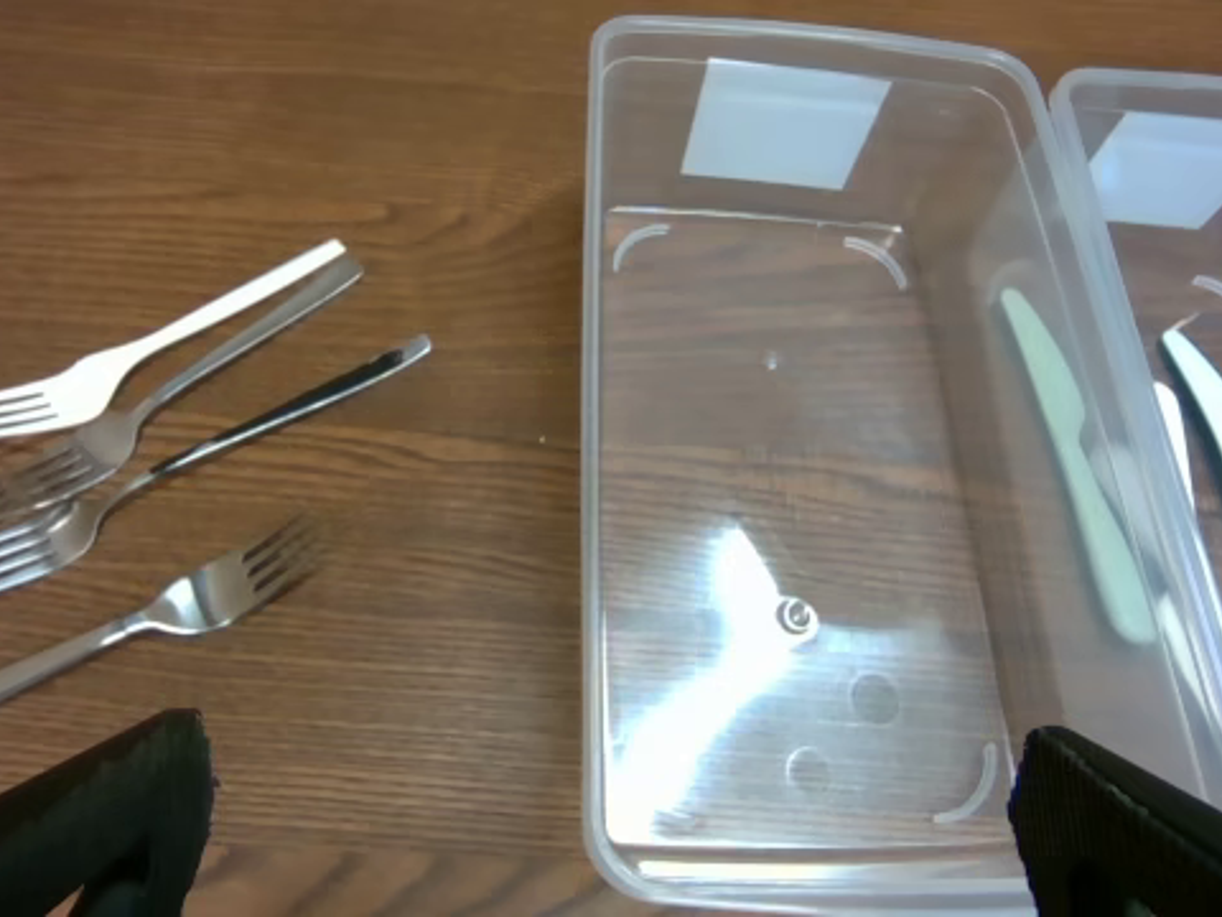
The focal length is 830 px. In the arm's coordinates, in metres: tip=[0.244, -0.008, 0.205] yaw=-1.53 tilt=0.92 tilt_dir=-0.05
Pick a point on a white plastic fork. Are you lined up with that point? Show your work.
White plastic fork: pixel (57, 403)
Where the gripper would land, going straight down: (540, 828)
Offset right in the picture ~ -0.203 m
Offset up in the picture ~ 0.153 m
Picture right, in the arm's axes = (cos(yaw), sin(yaw)) = (cos(-1.53), sin(-1.53)) = (0.041, -0.999)
Picture up, in the arm's axes = (-sin(yaw), cos(yaw)) = (0.999, 0.041)
Move = offset right * picture right + offset up * picture up = -0.203 * (0.041, -0.999) + 0.153 * (0.999, 0.041) = (0.145, 0.209) m
Target = tip + move = (0.244, -0.008) + (0.145, 0.209) = (0.389, 0.201) m
Distance to move = sqrt(0.145**2 + 0.209**2) = 0.254 m
Lined up (within 0.02 m)? 0.254 >= 0.02, so no
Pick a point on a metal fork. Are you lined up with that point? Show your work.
Metal fork: pixel (238, 584)
Where the gripper would land, going straight down: (540, 828)
Offset right in the picture ~ -0.118 m
Offset up in the picture ~ 0.082 m
Picture right, in the arm's axes = (cos(yaw), sin(yaw)) = (cos(-1.53), sin(-1.53)) = (0.041, -0.999)
Picture up, in the arm's axes = (-sin(yaw), cos(yaw)) = (0.999, 0.041)
Move = offset right * picture right + offset up * picture up = -0.118 * (0.041, -0.999) + 0.082 * (0.999, 0.041) = (0.077, 0.121) m
Target = tip + move = (0.244, -0.008) + (0.077, 0.121) = (0.321, 0.113) m
Distance to move = sqrt(0.077**2 + 0.121**2) = 0.143 m
Lined up (within 0.02 m)? 0.143 >= 0.02, so no
